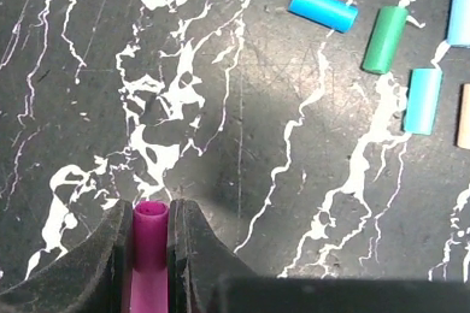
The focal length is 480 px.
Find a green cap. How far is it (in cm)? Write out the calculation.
Position in the image: (392, 17)
Opposite edges: (374, 72), (396, 6)
Size in the image = sqrt((396 - 374)^2 + (72 - 6)^2) = 70 px
Physical size: about 3.1 cm
Depth = focal length * physical size / size in the image = 480 * 3.1 / 70 = 21.3 cm
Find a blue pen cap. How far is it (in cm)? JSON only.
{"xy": [322, 9], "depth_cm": 22.2}
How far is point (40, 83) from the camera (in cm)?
25.6
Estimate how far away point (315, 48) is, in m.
0.232
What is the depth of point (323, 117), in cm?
23.5
